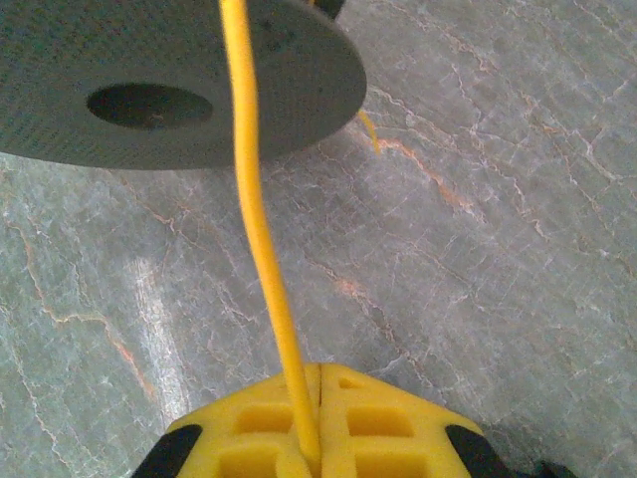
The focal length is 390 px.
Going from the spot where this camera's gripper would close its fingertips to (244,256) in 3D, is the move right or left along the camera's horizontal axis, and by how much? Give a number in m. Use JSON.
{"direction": "left", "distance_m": 0.060}

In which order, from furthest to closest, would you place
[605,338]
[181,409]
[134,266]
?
[134,266] > [181,409] > [605,338]

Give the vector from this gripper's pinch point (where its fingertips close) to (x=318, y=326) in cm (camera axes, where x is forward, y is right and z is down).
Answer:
(18.8, -0.3, 3.0)

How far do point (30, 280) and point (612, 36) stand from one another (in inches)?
19.75

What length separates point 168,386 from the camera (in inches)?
11.40

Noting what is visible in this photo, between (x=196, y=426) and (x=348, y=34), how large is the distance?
330mm

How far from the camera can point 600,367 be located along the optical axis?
250 mm

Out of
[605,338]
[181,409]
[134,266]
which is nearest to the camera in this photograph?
[605,338]

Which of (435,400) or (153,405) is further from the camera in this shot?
(153,405)

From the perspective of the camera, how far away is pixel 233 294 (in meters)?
0.296

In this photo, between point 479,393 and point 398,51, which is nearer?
point 479,393

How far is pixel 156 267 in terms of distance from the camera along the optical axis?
309mm

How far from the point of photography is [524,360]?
257 mm

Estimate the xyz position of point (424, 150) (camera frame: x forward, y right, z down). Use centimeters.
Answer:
(29.5, 7.7, -6.4)

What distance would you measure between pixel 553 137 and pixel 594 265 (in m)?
0.095

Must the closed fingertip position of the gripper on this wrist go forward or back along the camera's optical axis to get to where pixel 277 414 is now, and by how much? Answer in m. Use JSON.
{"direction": "back", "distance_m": 0.019}

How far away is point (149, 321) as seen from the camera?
0.302 m

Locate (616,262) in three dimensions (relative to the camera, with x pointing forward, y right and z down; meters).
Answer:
(0.260, 0.199, 0.018)

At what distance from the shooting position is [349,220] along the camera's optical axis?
0.961 feet

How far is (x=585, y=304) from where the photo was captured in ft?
0.847

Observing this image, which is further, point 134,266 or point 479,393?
point 134,266

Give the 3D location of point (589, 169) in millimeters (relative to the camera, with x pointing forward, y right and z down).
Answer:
(274, 190, -47)

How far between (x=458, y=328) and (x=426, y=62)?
206 mm

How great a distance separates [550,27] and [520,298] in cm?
21.1

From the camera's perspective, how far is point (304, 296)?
11.31 inches

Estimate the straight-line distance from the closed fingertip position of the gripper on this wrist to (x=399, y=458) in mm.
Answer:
36

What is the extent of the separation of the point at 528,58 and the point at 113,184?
350 mm
